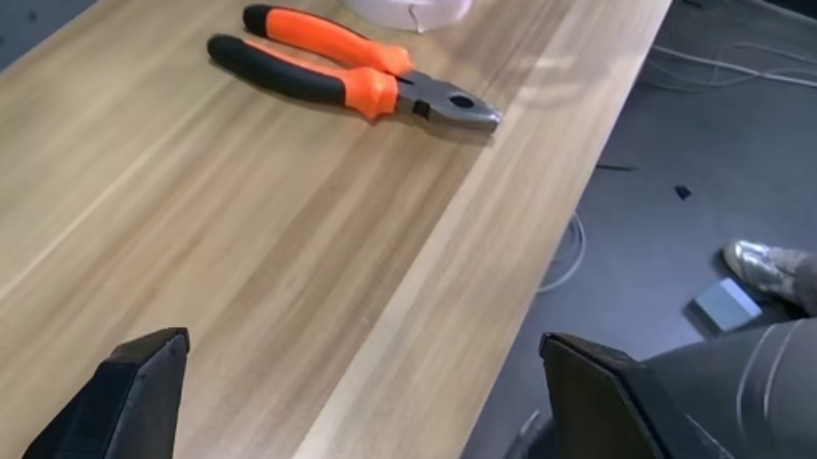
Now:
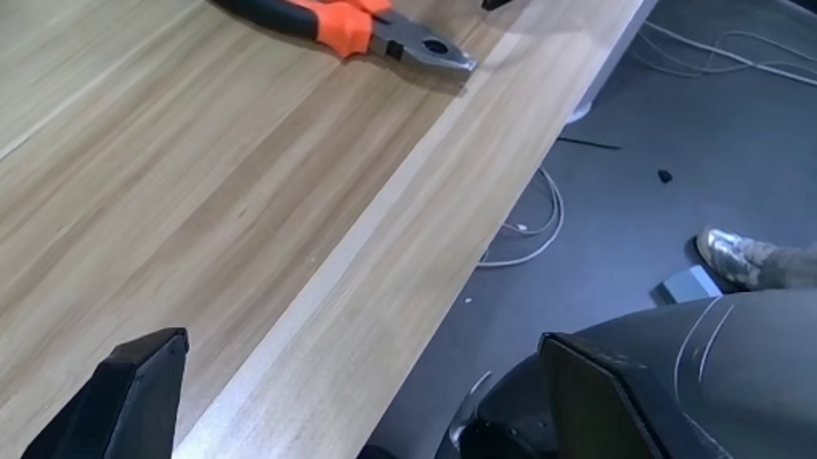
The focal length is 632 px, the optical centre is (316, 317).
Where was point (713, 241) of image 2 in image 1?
[741, 253]
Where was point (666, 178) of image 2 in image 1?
[684, 194]
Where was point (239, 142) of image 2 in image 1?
[280, 211]
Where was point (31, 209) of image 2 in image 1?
[86, 296]
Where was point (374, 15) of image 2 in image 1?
[398, 76]
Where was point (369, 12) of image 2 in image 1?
[393, 73]
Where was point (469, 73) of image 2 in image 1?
[496, 123]
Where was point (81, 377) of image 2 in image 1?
out of view
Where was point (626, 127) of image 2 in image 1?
[639, 147]
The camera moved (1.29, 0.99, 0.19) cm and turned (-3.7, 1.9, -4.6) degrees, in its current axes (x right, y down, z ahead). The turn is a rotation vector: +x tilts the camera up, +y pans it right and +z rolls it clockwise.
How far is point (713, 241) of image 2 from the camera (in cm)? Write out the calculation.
Same point in image 1: (741, 253)
Lens distortion: small
Without the rotation = (741, 253) rotated by (3.7, -1.9, 4.6) degrees = (719, 246)
Parallax in x = 719 - 713 = 6 px, too small to triangulate
Depth by eye ≈ 104.3 cm
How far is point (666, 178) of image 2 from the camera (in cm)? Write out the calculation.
Same point in image 1: (684, 194)
Lens distortion: small
Without the rotation = (684, 194) rotated by (3.7, -1.9, 4.6) degrees = (671, 183)
Parallax in x = 671 - 666 = 5 px, too small to triangulate
Depth by eye ≈ 114.5 cm
